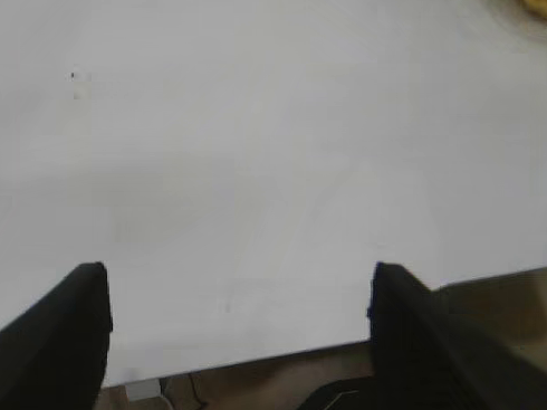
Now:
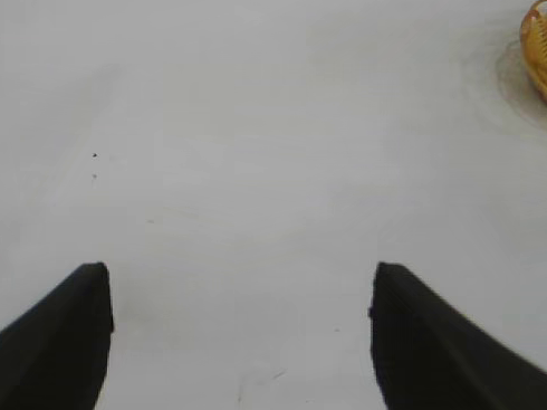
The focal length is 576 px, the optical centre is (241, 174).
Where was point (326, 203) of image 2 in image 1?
[305, 120]
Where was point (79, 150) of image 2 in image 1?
[57, 69]
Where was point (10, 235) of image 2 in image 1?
out of view
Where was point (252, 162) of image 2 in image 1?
[232, 79]
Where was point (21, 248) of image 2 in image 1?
[9, 173]
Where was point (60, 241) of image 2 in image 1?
[47, 165]
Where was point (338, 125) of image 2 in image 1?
[318, 37]
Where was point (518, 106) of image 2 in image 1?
[497, 13]
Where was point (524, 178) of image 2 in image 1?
[496, 89]
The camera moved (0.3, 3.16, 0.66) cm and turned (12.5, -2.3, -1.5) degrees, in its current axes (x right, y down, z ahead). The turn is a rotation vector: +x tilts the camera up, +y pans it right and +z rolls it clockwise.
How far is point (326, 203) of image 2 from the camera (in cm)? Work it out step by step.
Match in image 1: (305, 120)
Lens distortion: small
Without the rotation = (305, 120) rotated by (-12.5, 2.3, 1.5) degrees = (329, 248)
Parallax in y = 248 - 203 = 45 px
Pixels from centre = 248 - 174 = 74 px
Depth = (focal length × move down - pixels from centre × move ahead) / parallax = (576 × 3.16 - 74 × 0.66) / 45 = (1820.16 - 48.84) / 45 = 1771.32 / 45 = 39.4 cm
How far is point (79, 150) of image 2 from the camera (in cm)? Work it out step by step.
Match in image 1: (57, 69)
Lens distortion: small
Without the rotation = (57, 69) rotated by (-12.5, 2.3, 1.5) degrees = (86, 192)
Parallax in y = 192 - 150 = 42 px
Pixels from centre = 192 - 174 = 18 px
Depth = (focal length × move down - pixels from centre × move ahead) / parallax = (576 × 3.16 - 18 × 0.66) / 42 = (1820.16 - 11.88) / 42 = 1808.28 / 42 = 43.1 cm
